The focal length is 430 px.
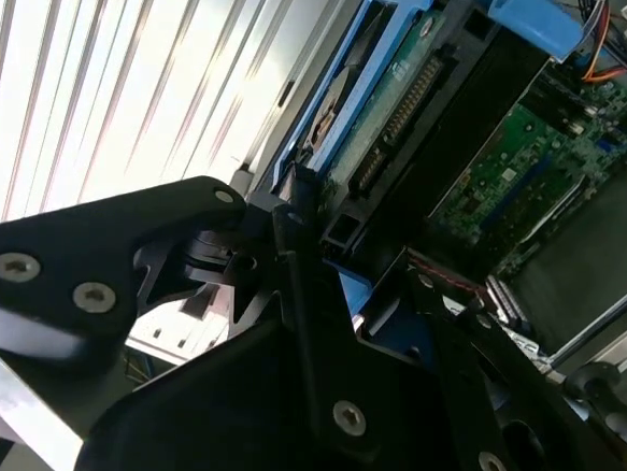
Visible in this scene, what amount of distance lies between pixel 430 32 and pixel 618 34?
0.360 m

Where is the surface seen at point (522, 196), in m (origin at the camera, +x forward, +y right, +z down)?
(0.473, 0.232, -0.044)

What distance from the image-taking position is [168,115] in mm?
472

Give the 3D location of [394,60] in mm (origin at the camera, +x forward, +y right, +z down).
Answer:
(129, 25, -53)

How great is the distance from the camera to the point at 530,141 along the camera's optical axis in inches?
18.24

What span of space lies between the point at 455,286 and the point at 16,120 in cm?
50.6

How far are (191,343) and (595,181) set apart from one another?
58.1cm

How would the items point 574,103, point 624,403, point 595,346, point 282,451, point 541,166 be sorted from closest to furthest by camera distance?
point 282,451 → point 595,346 → point 574,103 → point 541,166 → point 624,403

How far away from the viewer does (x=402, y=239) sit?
123mm

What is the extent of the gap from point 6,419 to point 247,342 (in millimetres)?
41

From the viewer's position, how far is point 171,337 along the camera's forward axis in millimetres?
644

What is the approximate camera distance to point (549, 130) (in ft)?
1.498

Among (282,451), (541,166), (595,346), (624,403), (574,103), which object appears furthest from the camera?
(624,403)

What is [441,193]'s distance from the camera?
0.380 ft

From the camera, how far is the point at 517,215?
1.526ft

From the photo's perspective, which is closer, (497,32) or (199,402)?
(199,402)

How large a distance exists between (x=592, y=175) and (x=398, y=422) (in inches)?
20.26

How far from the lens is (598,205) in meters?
0.480

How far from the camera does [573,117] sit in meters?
0.440

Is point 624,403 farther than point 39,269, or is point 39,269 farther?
point 624,403

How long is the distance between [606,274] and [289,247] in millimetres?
437

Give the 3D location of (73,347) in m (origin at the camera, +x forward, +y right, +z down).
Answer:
(0.065, -0.037, 0.017)

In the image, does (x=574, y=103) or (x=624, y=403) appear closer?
(x=574, y=103)
